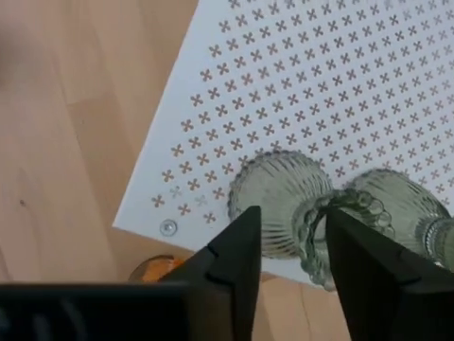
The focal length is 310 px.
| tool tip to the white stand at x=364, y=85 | 136 millimetres |
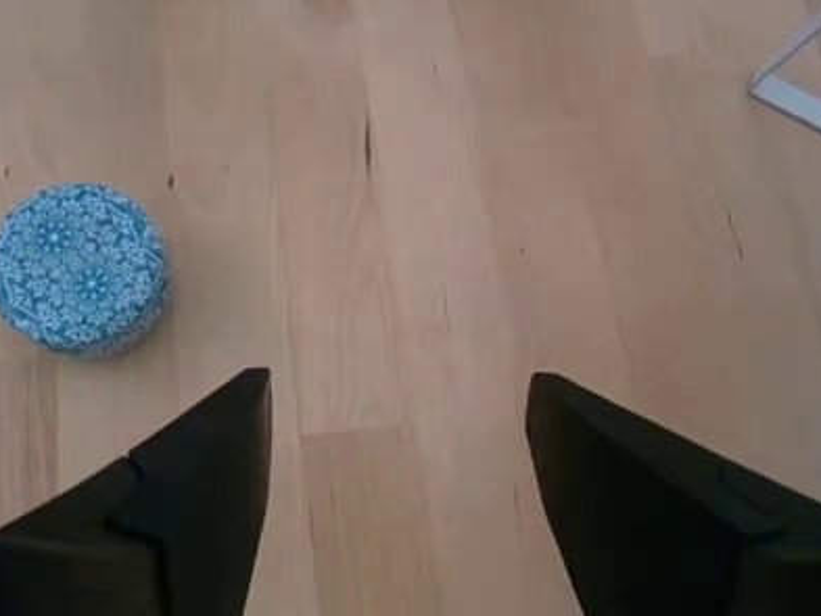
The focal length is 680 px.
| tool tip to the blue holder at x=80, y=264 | 170 millimetres |
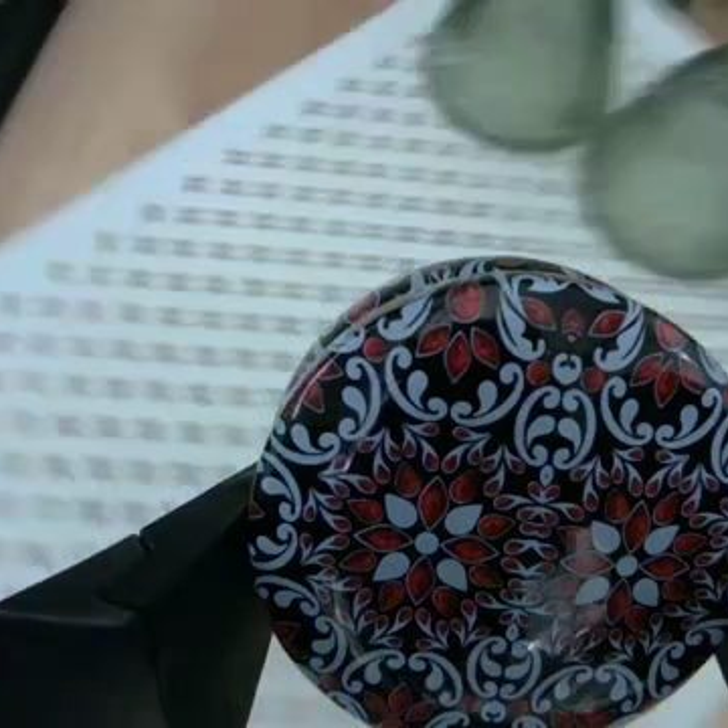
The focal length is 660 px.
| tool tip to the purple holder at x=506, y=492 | 33 millimetres |
